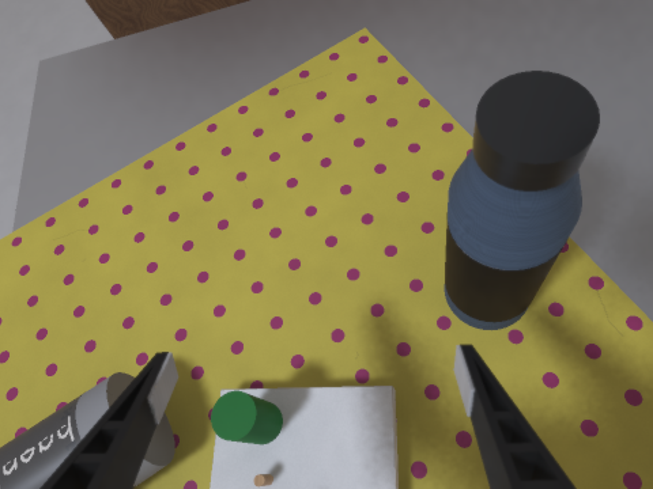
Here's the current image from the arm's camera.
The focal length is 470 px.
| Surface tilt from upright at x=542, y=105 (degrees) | 90 |
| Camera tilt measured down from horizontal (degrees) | 62 |
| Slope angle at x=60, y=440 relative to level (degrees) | 4 |
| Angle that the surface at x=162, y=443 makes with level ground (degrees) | 90 |
